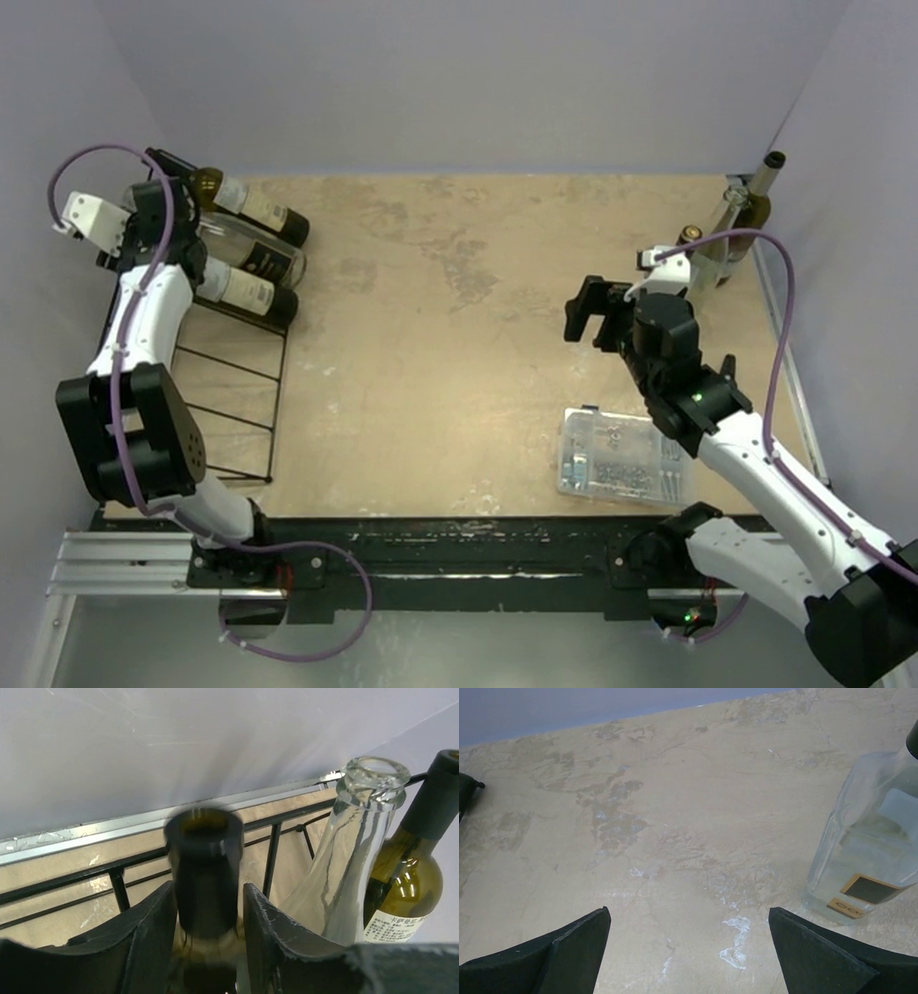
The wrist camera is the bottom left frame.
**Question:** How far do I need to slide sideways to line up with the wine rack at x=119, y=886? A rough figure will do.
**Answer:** Left: 4 cm.

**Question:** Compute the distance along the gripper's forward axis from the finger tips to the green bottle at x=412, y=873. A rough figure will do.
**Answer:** 4 cm.

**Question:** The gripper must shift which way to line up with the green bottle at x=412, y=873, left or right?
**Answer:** Right.

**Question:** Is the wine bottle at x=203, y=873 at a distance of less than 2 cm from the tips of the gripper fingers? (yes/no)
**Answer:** No.

